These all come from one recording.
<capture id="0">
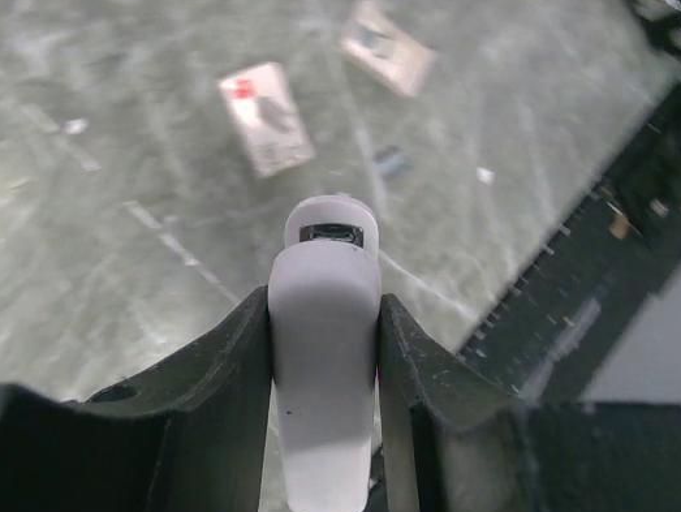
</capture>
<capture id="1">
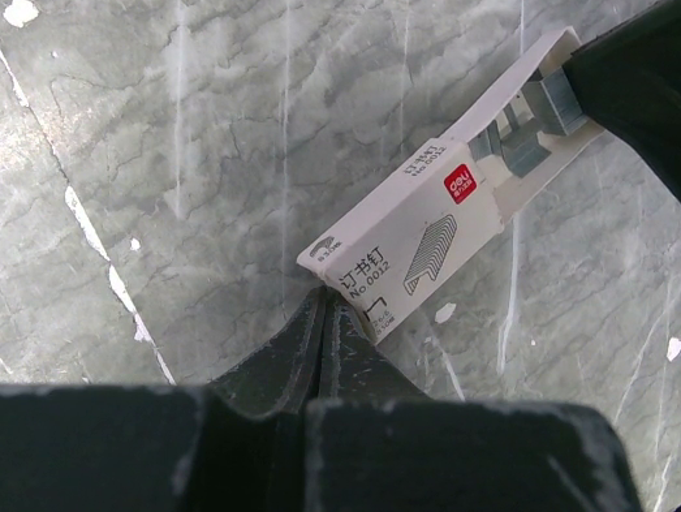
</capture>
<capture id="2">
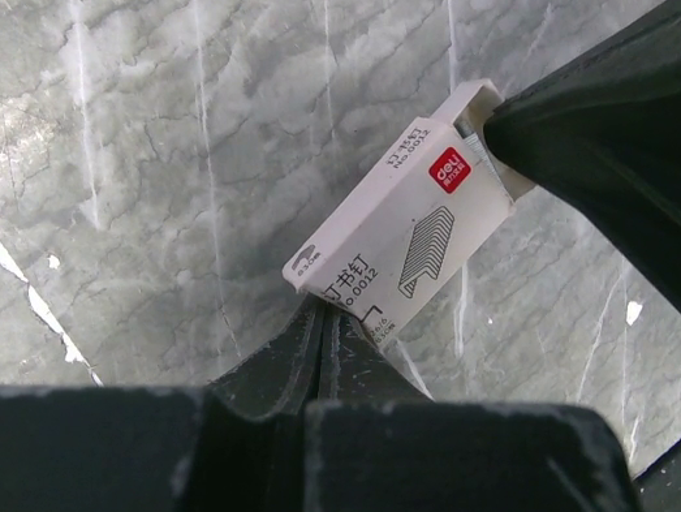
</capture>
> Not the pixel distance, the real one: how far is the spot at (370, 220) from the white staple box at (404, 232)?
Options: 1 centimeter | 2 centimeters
1 centimeter
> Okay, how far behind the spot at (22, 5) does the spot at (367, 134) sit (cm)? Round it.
3 centimeters
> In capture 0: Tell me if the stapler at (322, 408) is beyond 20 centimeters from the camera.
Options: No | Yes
No
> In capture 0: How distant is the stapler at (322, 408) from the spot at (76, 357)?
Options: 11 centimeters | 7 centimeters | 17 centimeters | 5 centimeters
17 centimeters
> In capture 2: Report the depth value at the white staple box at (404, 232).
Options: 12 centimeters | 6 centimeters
12 centimeters
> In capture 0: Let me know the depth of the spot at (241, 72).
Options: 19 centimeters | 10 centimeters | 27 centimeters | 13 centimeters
27 centimeters
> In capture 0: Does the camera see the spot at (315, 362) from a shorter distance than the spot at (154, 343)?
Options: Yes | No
Yes
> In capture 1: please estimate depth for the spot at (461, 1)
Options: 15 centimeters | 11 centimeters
15 centimeters
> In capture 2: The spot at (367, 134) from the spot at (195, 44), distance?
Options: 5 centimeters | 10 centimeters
5 centimeters
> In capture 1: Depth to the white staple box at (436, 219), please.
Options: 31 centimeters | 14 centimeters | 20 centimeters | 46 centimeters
14 centimeters
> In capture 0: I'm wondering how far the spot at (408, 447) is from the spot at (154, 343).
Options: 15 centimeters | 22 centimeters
22 centimeters
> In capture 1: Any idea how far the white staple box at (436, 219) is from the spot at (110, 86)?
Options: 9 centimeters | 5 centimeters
9 centimeters
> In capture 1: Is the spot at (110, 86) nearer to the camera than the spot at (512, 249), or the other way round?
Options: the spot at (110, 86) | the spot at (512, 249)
the spot at (110, 86)
